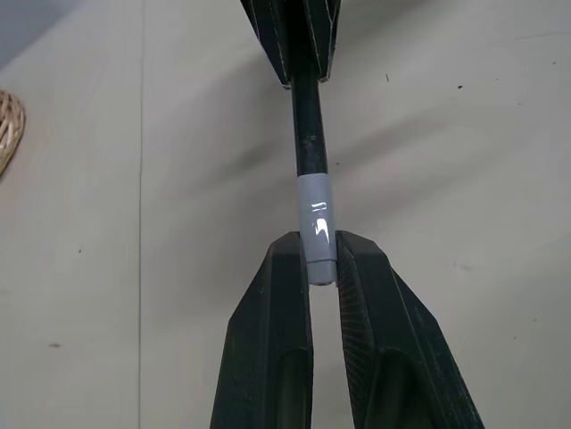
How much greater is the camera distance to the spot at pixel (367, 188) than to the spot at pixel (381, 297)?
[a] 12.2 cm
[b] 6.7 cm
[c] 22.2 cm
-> [a]
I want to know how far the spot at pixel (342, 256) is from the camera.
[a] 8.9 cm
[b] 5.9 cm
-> [a]
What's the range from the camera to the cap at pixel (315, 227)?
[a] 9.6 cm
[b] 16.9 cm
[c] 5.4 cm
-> [a]
